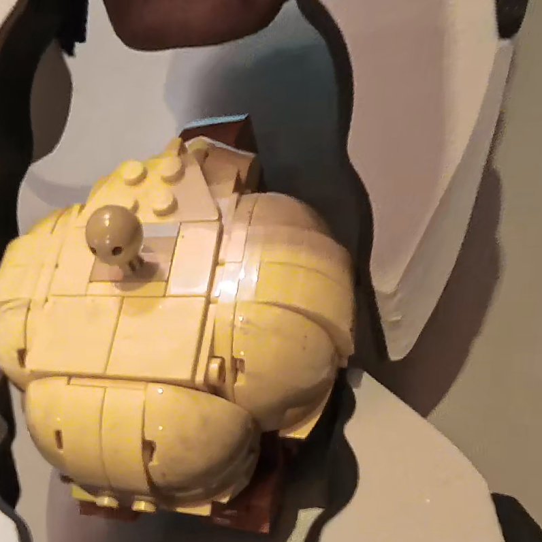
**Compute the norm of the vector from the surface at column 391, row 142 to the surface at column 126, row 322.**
~5.4 centimeters

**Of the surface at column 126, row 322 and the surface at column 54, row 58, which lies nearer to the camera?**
Going with the surface at column 126, row 322.

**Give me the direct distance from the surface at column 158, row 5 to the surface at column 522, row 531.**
approx 14.1 centimeters

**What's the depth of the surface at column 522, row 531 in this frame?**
8.1 centimeters or so.

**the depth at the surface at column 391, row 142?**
Somewhere near 10.5 centimeters.

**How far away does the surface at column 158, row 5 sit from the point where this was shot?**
Its depth is about 15.4 centimeters.

